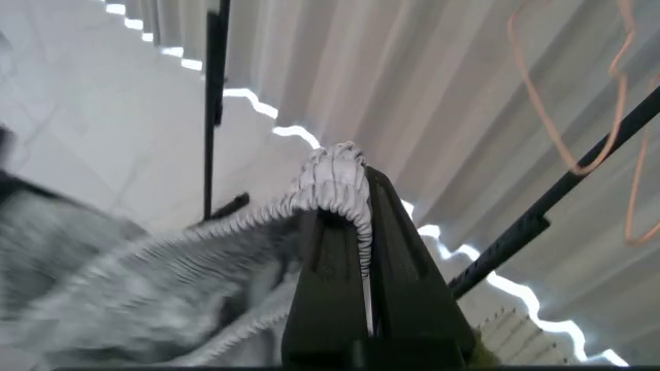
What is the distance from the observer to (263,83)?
1696 mm

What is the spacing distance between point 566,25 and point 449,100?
388 millimetres

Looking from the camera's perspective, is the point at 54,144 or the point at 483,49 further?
the point at 54,144

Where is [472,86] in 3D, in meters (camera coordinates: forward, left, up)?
(1.115, -0.488, 0.337)

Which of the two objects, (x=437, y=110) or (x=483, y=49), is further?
(x=437, y=110)

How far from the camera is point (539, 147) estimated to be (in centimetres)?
105.8

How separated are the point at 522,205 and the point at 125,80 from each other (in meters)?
1.88

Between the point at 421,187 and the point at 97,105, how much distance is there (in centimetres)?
150.0

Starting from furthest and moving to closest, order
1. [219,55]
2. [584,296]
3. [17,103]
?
[17,103], [584,296], [219,55]

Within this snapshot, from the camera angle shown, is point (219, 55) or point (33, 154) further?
point (33, 154)

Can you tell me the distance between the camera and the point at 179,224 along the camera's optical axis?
1189mm

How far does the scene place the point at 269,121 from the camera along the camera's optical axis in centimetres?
171.6

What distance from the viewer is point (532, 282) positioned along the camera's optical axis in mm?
1337

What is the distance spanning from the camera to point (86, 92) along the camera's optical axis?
5.036 feet

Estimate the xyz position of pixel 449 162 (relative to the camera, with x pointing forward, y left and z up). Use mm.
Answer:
(1285, -468, 91)

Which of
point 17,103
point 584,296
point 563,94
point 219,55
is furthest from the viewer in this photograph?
point 17,103

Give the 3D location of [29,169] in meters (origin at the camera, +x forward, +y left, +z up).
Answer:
(1.184, 1.083, 0.059)

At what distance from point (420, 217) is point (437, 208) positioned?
91 millimetres

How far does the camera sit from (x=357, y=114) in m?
1.44

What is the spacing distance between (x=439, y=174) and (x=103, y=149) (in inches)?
53.92

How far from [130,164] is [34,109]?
20.60 inches

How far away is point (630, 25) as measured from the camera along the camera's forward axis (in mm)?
804

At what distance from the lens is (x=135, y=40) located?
1.89 m
